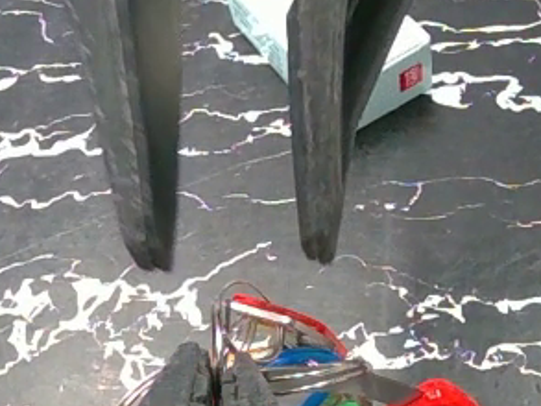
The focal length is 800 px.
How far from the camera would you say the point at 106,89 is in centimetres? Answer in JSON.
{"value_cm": 12.8}
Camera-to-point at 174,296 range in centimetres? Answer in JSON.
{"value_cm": 36.0}
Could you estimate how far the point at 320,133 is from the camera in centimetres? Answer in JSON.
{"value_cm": 12.5}
